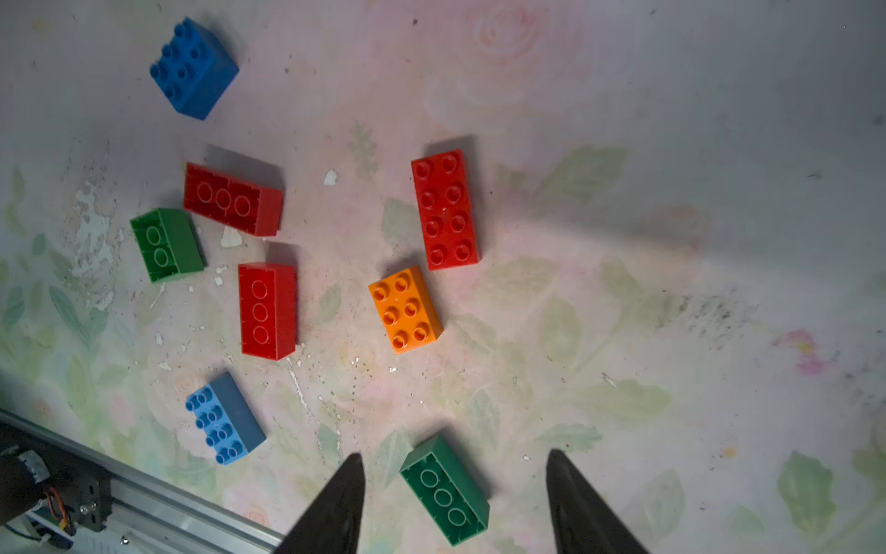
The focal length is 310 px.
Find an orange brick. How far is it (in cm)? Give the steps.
Pixel: (401, 297)
Edge pixels: (382, 320), (430, 301)
Size in pixels = √((430 − 382)² + (320 − 301)²) = 52 px
True size ≈ 3.5 cm
Distance = focal length × true size ÷ size in pixels = 310 × 3.5 ÷ 52 = 20.9 cm
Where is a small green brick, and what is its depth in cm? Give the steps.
Pixel: (444, 487)
Edge pixels: (425, 506), (469, 475)
Size in pixels = √((469 − 425)² + (506 − 475)²) = 54 px
True size ≈ 3.7 cm
Distance = focal length × true size ÷ size in pixels = 310 × 3.7 ÷ 54 = 21.2 cm
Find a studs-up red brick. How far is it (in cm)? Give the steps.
Pixel: (438, 171)
Edge pixels: (420, 214), (470, 206)
Size in pixels = √((470 − 420)² + (214 − 206)²) = 51 px
True size ≈ 3.2 cm
Distance = focal length × true size ÷ size in pixels = 310 × 3.2 ÷ 51 = 19.5 cm
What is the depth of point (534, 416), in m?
0.220
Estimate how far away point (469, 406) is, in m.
0.230
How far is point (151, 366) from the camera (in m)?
0.294
